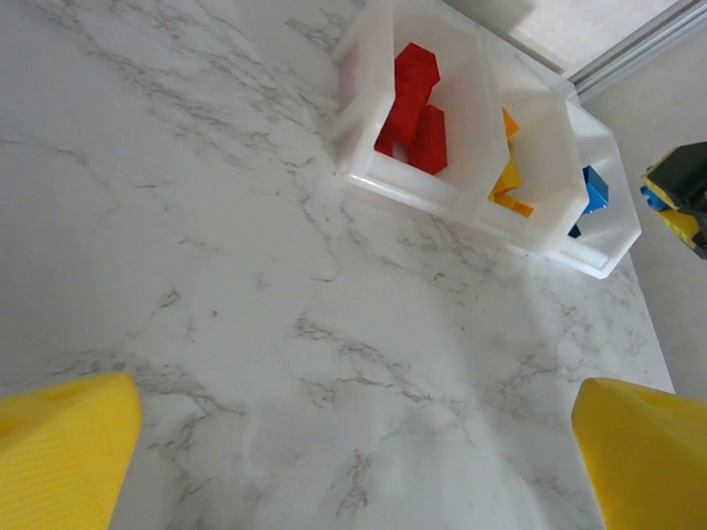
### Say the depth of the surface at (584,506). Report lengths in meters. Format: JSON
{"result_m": 0.390}

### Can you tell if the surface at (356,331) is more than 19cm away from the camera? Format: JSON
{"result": true}

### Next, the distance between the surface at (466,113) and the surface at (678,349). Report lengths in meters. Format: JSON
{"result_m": 0.499}

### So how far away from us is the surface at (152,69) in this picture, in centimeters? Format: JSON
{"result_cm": 28.9}

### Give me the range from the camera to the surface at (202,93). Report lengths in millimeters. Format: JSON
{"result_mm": 304}

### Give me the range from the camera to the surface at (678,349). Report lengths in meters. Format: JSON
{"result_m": 0.613}

